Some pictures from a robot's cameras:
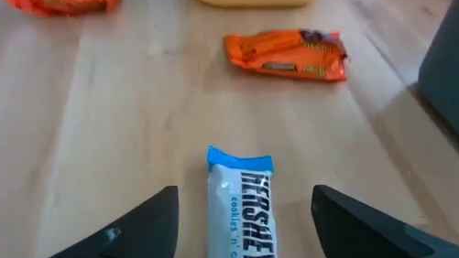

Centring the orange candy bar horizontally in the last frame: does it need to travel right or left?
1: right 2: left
2
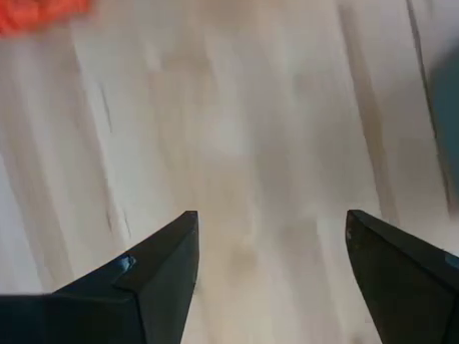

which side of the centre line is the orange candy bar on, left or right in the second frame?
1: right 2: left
2
